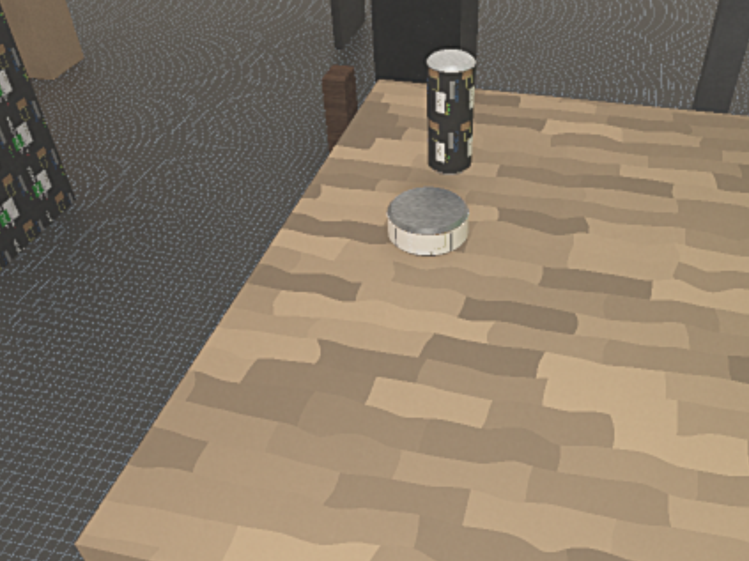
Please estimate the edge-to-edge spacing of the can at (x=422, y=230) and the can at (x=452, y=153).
~7 centimeters
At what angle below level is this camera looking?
~39°
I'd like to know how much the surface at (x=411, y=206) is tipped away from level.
~0°
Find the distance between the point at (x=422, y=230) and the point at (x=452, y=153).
~16 centimeters
